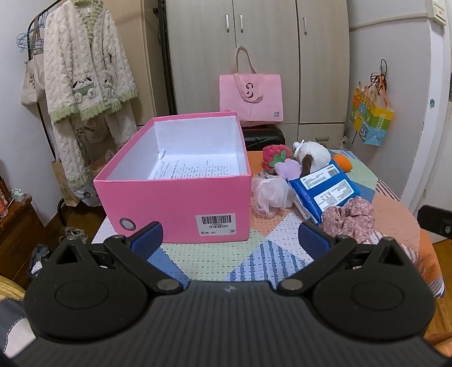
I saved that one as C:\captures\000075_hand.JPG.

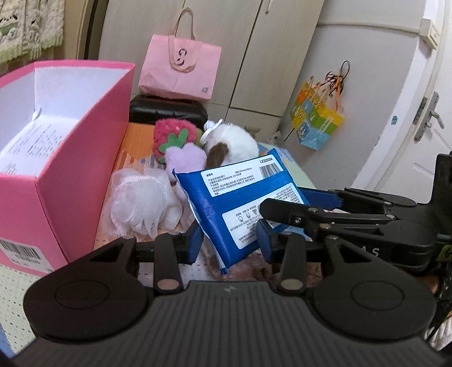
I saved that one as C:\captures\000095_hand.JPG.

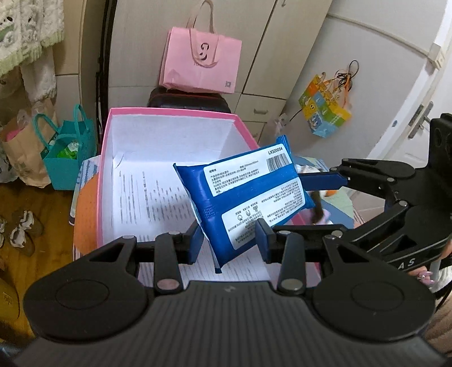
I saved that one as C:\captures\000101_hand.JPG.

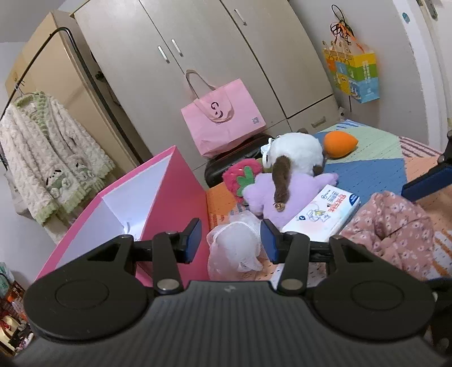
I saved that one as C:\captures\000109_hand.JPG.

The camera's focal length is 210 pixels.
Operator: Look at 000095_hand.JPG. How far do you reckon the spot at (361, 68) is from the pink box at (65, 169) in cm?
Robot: ~94.8 centimeters
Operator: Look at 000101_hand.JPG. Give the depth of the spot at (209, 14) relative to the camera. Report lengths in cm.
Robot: ~71.3 centimeters
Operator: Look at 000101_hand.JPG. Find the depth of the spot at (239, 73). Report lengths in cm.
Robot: ~101.0 centimeters
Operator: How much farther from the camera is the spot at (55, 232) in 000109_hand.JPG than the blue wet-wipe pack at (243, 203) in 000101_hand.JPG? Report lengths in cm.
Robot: 50.8 centimeters
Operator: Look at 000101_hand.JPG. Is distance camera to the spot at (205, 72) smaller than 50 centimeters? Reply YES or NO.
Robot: NO
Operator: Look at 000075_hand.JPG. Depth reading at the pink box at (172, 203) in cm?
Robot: ~25.2 centimeters
